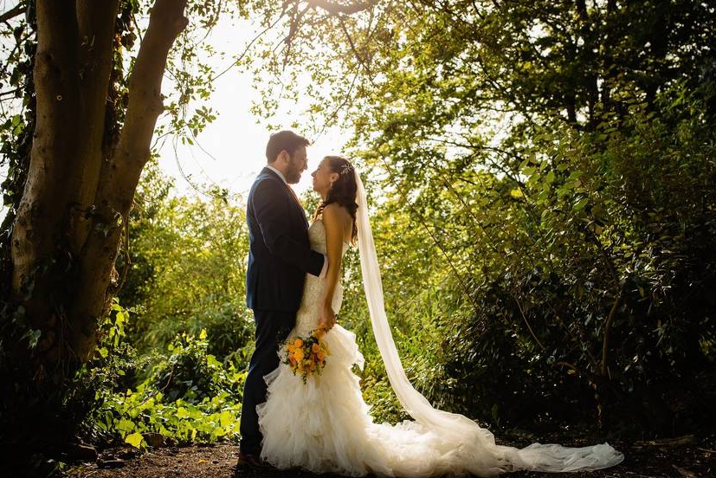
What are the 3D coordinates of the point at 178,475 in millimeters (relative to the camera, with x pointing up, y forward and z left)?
(-1454, 3480, 1099)

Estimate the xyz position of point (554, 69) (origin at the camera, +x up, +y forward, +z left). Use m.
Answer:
(2.45, 8.04, -2.84)

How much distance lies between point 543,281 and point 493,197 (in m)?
1.37

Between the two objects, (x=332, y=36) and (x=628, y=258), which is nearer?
(x=628, y=258)

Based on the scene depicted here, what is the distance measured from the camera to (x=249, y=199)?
152 inches

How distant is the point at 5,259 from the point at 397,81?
588cm

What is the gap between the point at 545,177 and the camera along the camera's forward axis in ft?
13.0

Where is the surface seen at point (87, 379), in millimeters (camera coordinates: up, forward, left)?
(-937, 3801, 1795)

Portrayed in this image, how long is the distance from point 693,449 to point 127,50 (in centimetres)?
474

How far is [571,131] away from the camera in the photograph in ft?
13.6

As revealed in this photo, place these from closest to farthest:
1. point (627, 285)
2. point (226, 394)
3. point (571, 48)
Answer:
1. point (627, 285)
2. point (226, 394)
3. point (571, 48)

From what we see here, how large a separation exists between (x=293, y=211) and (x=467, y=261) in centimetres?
177

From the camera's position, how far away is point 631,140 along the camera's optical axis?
170 inches

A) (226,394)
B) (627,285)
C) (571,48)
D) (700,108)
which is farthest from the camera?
(571,48)

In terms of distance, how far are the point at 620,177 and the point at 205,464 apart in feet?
11.0

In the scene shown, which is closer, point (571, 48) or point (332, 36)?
point (332, 36)

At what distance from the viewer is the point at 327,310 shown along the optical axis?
12.3 feet

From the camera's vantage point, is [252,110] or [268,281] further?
[252,110]

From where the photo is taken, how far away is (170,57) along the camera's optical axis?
4979 millimetres

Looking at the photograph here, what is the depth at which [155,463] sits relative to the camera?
12.2ft

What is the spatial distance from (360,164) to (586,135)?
4712 mm

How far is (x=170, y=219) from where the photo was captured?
13029mm

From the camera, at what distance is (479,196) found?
178 inches
